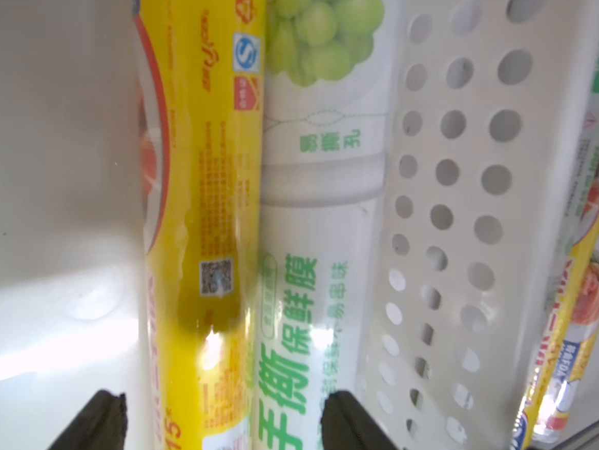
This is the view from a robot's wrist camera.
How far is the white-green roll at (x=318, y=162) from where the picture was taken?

5 inches.

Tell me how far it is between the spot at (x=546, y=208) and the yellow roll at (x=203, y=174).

Approximately 4 inches.

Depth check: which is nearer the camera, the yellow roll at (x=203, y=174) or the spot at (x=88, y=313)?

The yellow roll at (x=203, y=174) is closer.

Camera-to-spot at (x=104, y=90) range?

Roughly 4 inches from the viewpoint.

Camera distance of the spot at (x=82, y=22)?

That's 4 inches.

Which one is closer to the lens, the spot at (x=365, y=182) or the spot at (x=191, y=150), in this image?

I'd say the spot at (x=191, y=150).

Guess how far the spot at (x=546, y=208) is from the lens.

5 inches from the camera.

